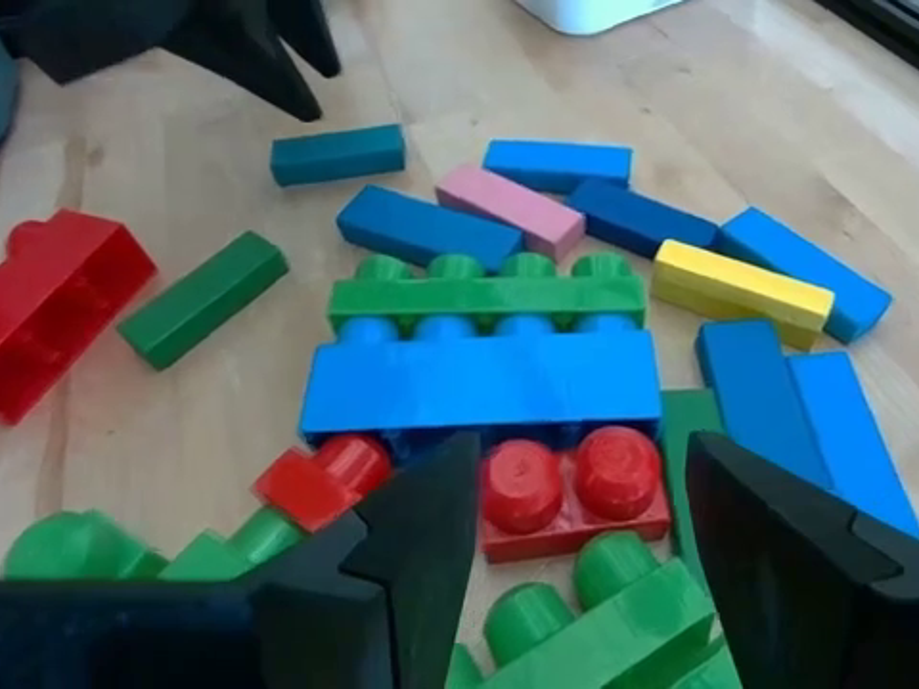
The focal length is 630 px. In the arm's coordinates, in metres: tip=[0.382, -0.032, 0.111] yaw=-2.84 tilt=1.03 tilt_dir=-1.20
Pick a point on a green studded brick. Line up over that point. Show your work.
Green studded brick: pixel (483, 291)
Spot straight below the gripper: (600, 603)
Error right in the picture ≈ -0.037 m
Error up in the picture ≈ 0.118 m
Picture right, in the arm's axes = (cos(yaw), sin(yaw)) = (cos(-2.84), sin(-2.84)) = (-0.955, -0.297)
Picture up, in the arm's axes = (-sin(yaw), cos(yaw)) = (0.297, -0.955)
Move = error right * picture right + error up * picture up = -0.037 * (-0.955, -0.297) + 0.118 * (0.297, -0.955) = (0.070, -0.102) m
Target = tip + move = (0.382, -0.032) + (0.070, -0.102) = (0.452, -0.134) m
Length of the move = sqrt(0.070^2 + (-0.102)^2) = 0.124 m
Lined up before moving (within 0.02 m)? 0.124 >= 0.02, so no
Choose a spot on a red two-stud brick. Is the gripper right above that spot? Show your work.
Red two-stud brick: pixel (569, 488)
Spot straight below the gripper: (600, 603)
Error right in the picture ≈ -0.008 m
Error up in the picture ≈ 0.039 m
Picture right, in the arm's axes = (cos(yaw), sin(yaw)) = (cos(-2.84), sin(-2.84)) = (-0.955, -0.297)
Picture up, in the arm's axes = (-sin(yaw), cos(yaw)) = (0.297, -0.955)
Move = error right * picture right + error up * picture up = -0.008 * (-0.955, -0.297) + 0.039 * (0.297, -0.955) = (0.019, -0.035) m
Target = tip + move = (0.382, -0.032) + (0.019, -0.035) = (0.401, -0.067) m
Length of the move = sqrt(0.019^2 + (-0.035)^2) = 0.040 m
Lined up (within 0.02 m)? 0.040 >= 0.02, so no
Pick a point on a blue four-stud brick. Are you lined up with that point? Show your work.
Blue four-stud brick: pixel (477, 385)
Spot straight below the gripper: (600, 603)
Error right in the picture ≈ -0.038 m
Error up in the picture ≈ 0.075 m
Picture right, in the arm's axes = (cos(yaw), sin(yaw)) = (cos(-2.84), sin(-2.84)) = (-0.955, -0.297)
Picture up, in the arm's axes = (-sin(yaw), cos(yaw)) = (0.297, -0.955)
Move = error right * picture right + error up * picture up = -0.038 * (-0.955, -0.297) + 0.075 * (0.297, -0.955) = (0.059, -0.060) m
Target = tip + move = (0.382, -0.032) + (0.059, -0.060) = (0.441, -0.092) m
Length of the move = sqrt(0.059^2 + (-0.060)^2) = 0.084 m
Lined up (within 0.02 m)? 0.084 >= 0.02, so no
